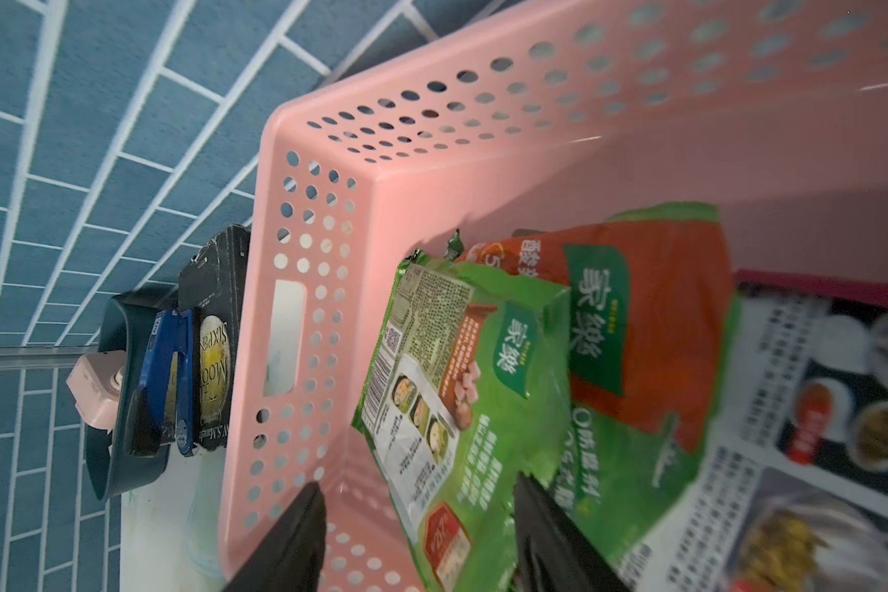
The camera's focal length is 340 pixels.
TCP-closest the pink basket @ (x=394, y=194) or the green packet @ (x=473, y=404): the green packet
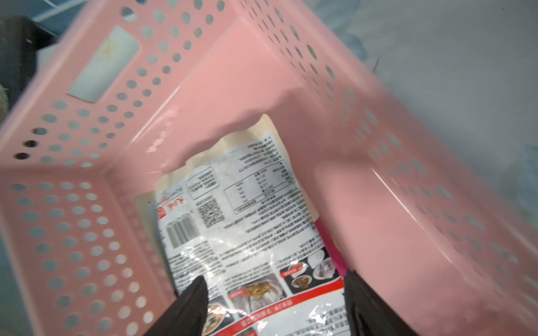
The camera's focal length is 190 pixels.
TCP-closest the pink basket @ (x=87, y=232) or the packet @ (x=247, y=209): the packet
